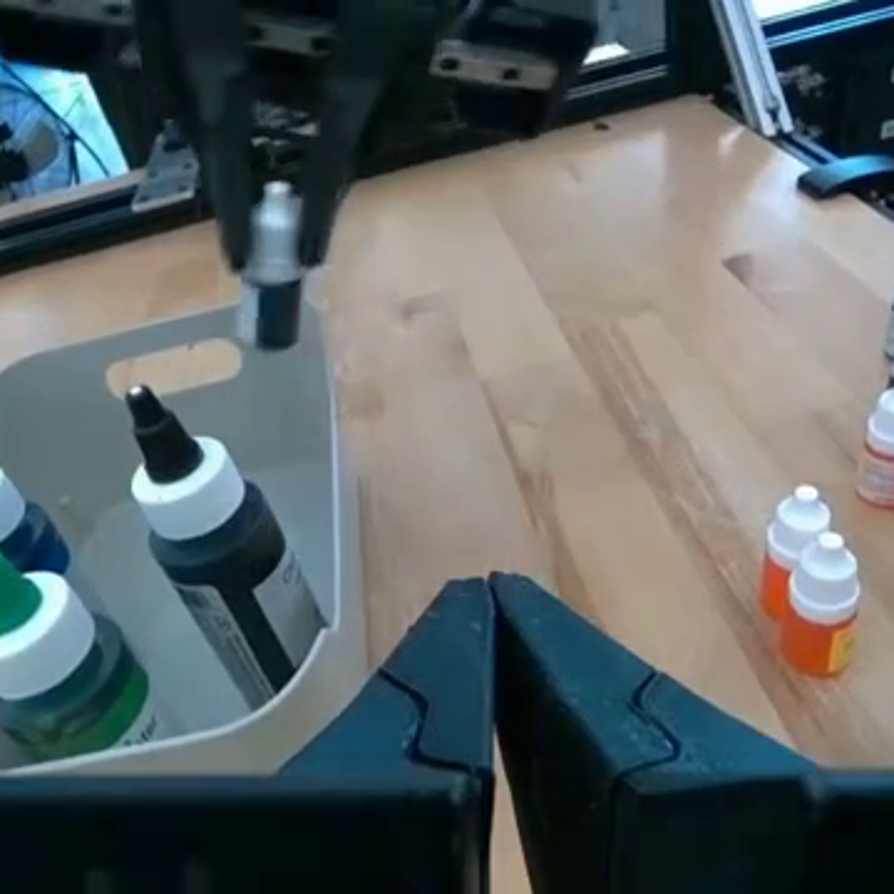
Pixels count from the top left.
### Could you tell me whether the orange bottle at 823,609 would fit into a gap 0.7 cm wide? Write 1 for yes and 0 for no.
0

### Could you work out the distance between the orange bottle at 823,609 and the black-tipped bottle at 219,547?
The distance is about 16.5 cm.

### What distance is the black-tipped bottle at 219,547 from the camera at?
About 19.9 cm.

